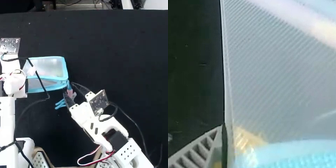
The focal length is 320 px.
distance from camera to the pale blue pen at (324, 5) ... 0.208 meters
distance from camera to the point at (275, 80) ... 0.170 meters
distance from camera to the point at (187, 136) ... 0.268 meters
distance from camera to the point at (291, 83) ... 0.169 meters
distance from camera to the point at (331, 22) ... 0.196 meters
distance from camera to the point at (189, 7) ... 0.282 meters
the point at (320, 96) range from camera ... 0.163 meters
